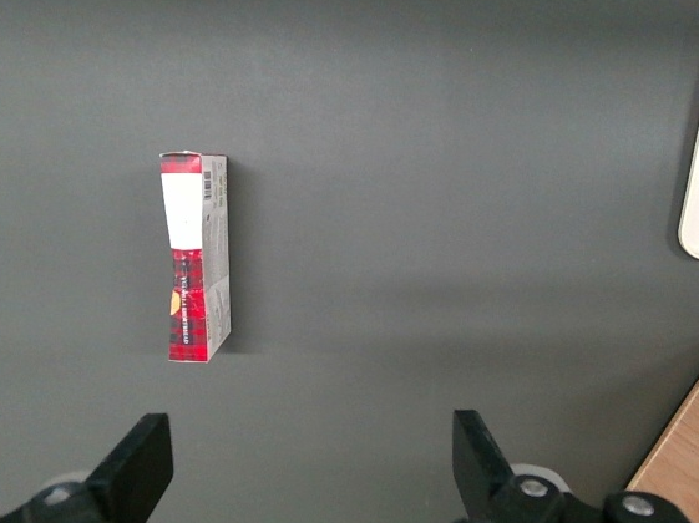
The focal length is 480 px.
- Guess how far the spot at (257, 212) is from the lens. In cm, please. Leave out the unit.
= 54.3
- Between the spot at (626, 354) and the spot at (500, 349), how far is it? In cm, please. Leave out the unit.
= 15.0
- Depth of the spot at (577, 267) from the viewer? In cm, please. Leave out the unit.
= 55.6
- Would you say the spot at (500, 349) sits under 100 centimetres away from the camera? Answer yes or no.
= yes
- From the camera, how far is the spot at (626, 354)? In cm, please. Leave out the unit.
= 57.5
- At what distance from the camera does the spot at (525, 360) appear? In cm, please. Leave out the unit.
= 57.9
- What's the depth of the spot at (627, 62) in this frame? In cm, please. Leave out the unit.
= 50.9
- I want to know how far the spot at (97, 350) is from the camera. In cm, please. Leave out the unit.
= 57.5
